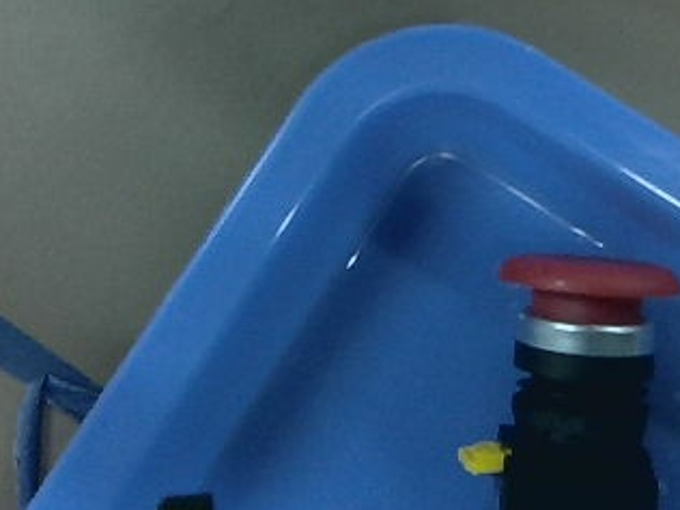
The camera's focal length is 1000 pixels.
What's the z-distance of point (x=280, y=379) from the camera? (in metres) 0.235m
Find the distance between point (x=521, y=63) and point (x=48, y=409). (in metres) 0.137m
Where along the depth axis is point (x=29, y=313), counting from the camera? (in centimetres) 24.8cm
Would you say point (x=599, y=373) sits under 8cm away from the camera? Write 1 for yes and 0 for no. 0
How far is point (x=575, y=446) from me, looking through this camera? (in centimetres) 20.0cm
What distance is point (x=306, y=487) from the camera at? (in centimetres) 23.5cm
